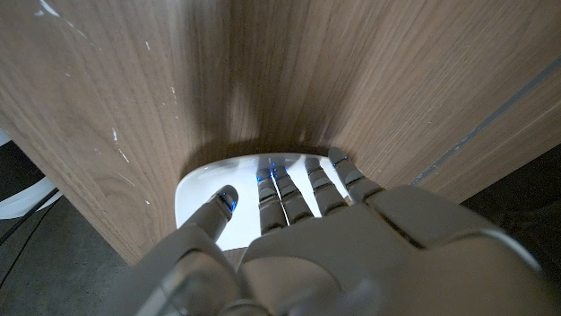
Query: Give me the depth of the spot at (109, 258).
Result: 0.786 metres
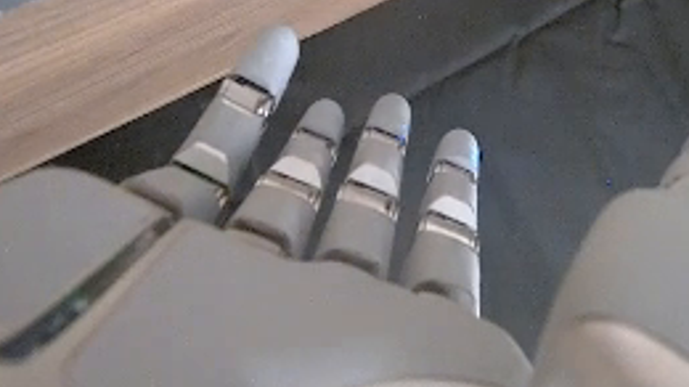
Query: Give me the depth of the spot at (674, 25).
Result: 0.494 metres
